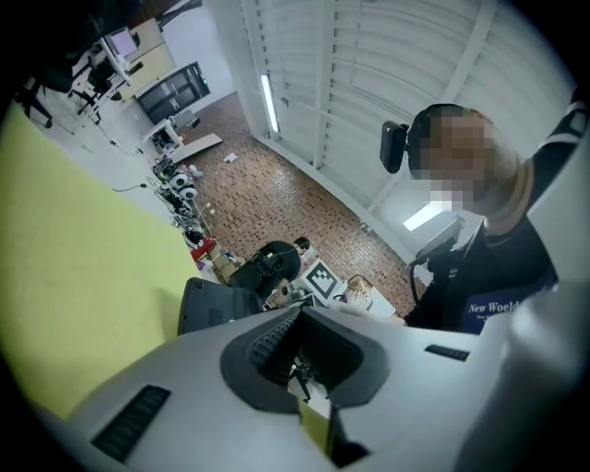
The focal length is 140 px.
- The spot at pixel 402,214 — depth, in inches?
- About 85 in
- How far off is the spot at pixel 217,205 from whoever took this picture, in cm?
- About 280 cm
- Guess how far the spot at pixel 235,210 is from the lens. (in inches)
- About 108 in
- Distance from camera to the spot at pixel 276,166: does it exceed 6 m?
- Nope
